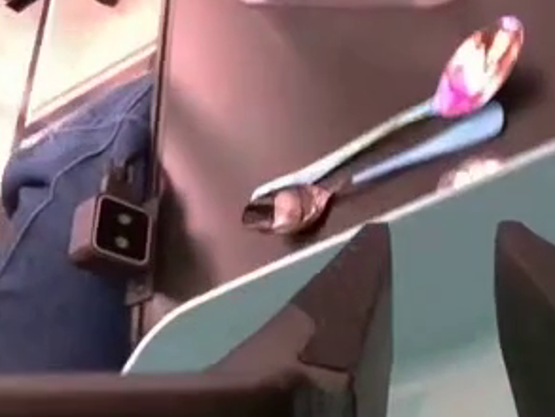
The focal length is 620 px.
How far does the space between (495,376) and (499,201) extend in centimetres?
11.0

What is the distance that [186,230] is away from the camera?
45.5 cm

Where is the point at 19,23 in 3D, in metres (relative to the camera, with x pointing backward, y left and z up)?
(-2.507, 0.978, 0.718)

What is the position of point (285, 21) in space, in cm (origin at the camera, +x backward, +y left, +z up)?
(-48.6, -0.7, 14.8)

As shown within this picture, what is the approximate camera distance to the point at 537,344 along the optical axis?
80 millimetres

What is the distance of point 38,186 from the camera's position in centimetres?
48.6

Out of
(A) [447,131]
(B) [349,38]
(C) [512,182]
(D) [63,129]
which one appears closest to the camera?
(C) [512,182]

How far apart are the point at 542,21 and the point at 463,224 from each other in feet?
0.615

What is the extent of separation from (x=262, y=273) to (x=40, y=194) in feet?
0.947

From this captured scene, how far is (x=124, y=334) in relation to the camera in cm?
44.4

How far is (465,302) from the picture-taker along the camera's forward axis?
263 millimetres

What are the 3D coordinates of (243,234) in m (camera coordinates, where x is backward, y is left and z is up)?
(-0.418, 0.020, -0.016)

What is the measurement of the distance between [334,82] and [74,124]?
24.0cm

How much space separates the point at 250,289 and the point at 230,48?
32.4 cm

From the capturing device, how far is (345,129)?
1.306ft

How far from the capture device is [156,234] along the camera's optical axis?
1.506 ft

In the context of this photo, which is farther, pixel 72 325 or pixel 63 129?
pixel 63 129

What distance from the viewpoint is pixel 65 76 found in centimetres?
208.7

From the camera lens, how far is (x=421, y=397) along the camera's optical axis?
29.8 cm

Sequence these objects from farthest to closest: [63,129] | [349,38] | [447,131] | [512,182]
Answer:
[63,129] → [349,38] → [447,131] → [512,182]

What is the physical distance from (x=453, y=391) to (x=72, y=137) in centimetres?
36.8

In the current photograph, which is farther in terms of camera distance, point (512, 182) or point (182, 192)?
point (182, 192)
